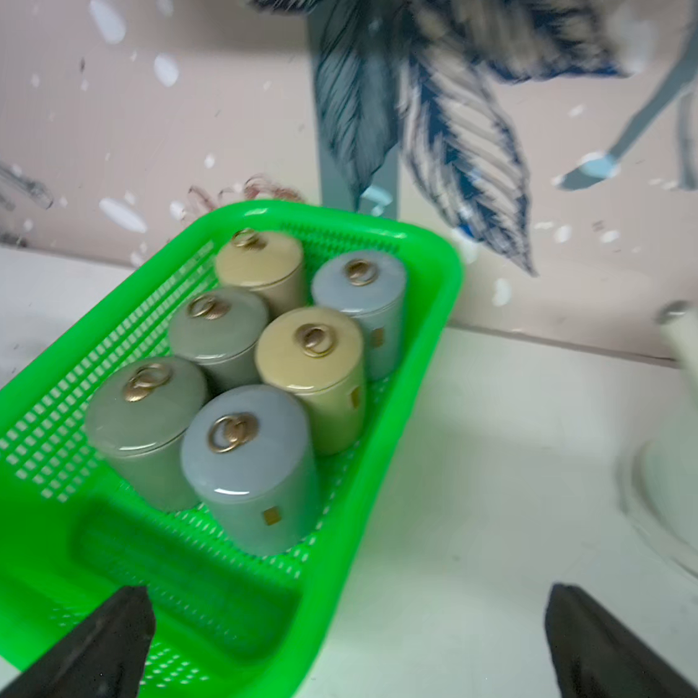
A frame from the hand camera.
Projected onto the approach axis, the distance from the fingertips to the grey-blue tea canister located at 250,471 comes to 12.8 centimetres.
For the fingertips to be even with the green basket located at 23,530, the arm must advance 14.6 centimetres.
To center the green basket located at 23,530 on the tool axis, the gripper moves 22.5 centimetres to the left and 13.5 centimetres down.
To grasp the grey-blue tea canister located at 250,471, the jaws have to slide left.
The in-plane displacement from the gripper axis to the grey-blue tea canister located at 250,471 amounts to 5.6 centimetres to the left and 7.0 centimetres down.
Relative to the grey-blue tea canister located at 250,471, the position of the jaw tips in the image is lower.
